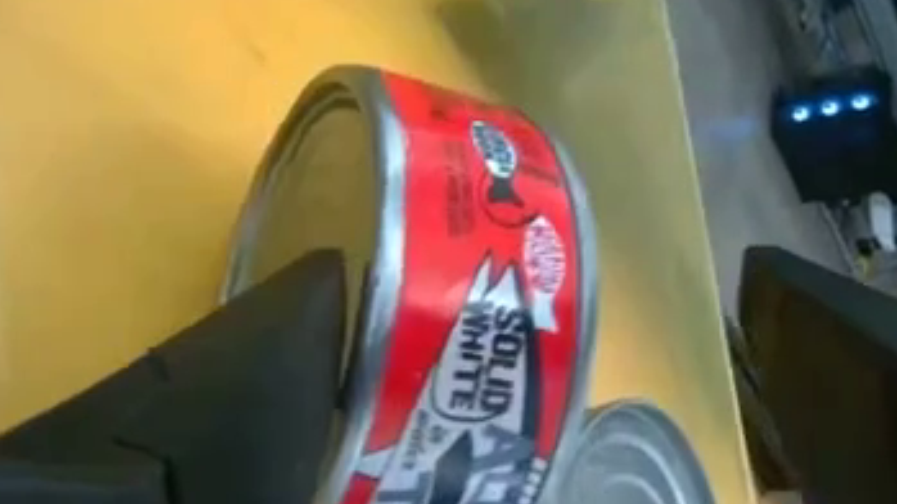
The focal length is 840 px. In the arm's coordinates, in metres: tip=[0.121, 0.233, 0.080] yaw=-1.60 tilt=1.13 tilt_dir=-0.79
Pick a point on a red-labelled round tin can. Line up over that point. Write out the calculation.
Red-labelled round tin can: pixel (435, 351)
Where the gripper would land: (508, 290)
Gap right in the image ≈ -0.008 m
Gap up in the image ≈ -0.008 m
Image right, in the arm's axes = (cos(yaw), sin(yaw)) = (cos(-1.60), sin(-1.60)) = (-0.029, -1.000)
Image up, in the arm's axes = (-sin(yaw), cos(yaw)) = (1.000, -0.029)
Move = gap right × image right + gap up × image up = -0.008 × (-0.029, -1.000) + (-0.008) × (1.000, -0.029) = (-0.008, 0.008) m
Target = tip + move = (0.121, 0.233) + (-0.008, 0.008) = (0.113, 0.241) m
Length of the move = √((-0.008)² + 0.008²) = 0.011 m
Lined up before the move (within 0.02 m)? 0.011 < 0.02, so yes
